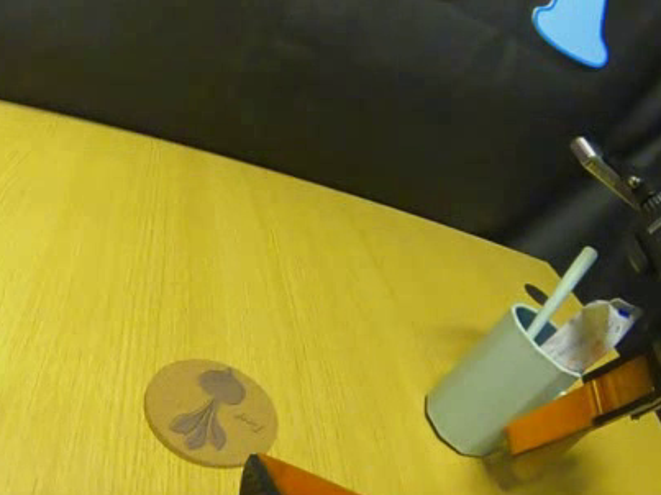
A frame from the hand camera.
Question: Which one is more distant from the lens: pixel (182,200) or pixel (192,351)?
Answer: Pixel (182,200) is deeper.

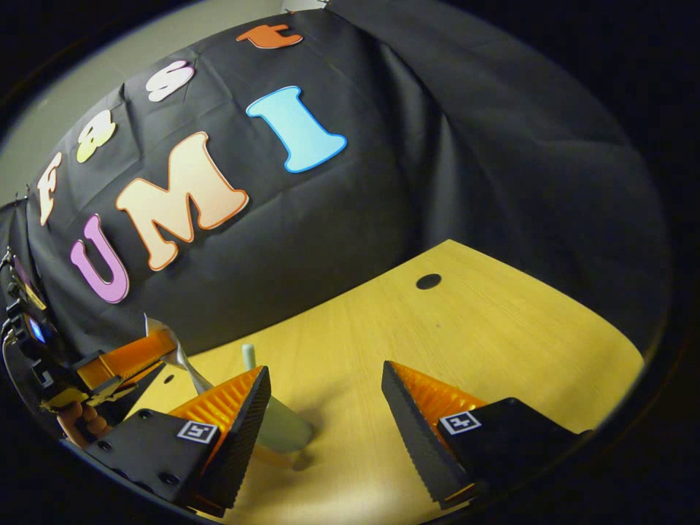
Question: Which one is more distant from the lens: pixel (291,359) or pixel (337,394)?
Answer: Pixel (291,359) is deeper.

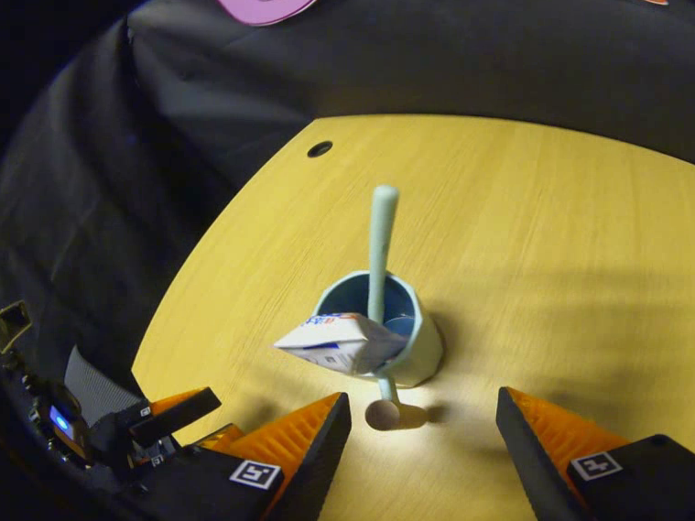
Question: Which one is more distant from the lens: pixel (549,134) or pixel (610,389)?
Answer: Pixel (549,134) is deeper.

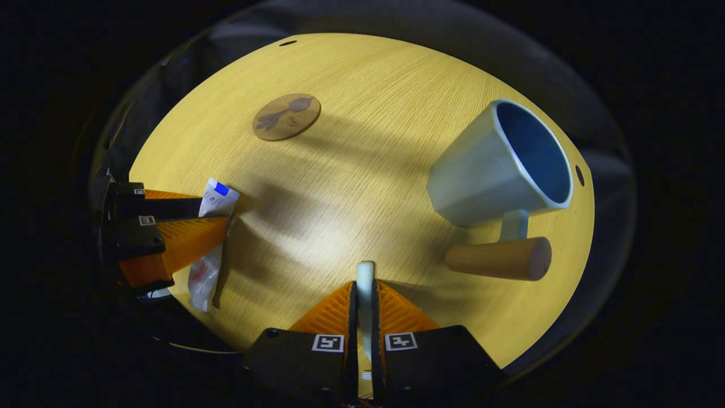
Question: Which one is more distant from the lens: pixel (386,104) or pixel (467,208)?
Answer: Pixel (386,104) is deeper.

